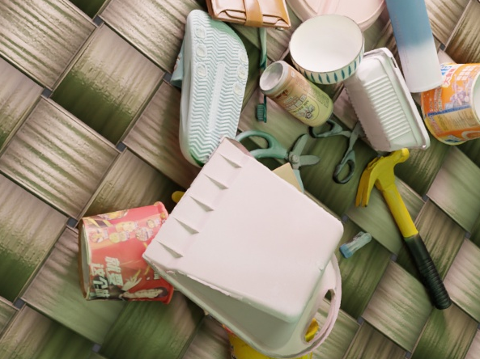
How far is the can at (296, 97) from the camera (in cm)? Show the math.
Endpoints: (264, 69), (328, 119)
Physical span ≈ 12.5 cm
Apparent span = √((328 − 264)² + (119 − 69)²) = 81 px
Focal length ≈ 740 px
Distance from the camera = focal length × physical span / apparent span = 740 × 12.5 / 81 = 114.2 cm
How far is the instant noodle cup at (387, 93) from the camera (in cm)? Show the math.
Endpoints: (368, 51), (411, 149)
Physical span ≈ 17.2 cm
Apparent span = √((411 − 368)² + (149 − 51)²) = 107 px
Distance from the camera = focal length × physical span / apparent span = 740 × 17.2 / 107 = 119.0 cm
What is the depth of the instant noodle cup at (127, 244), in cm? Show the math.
Endpoints: (126, 209), (126, 300)
Physical span ≈ 12.0 cm
Apparent span = 300 − 209 = 91 px
Distance from the camera = focal length × physical span / apparent span = 740 × 12.0 / 91 = 97.6 cm
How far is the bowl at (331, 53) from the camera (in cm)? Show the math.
Endpoints: (288, 48), (364, 48)
Physical span ≈ 12.0 cm
Apparent span = 364 − 288 = 76 px
Distance from the camera = focal length × physical span / apparent span = 740 × 12.0 / 76 = 116.8 cm
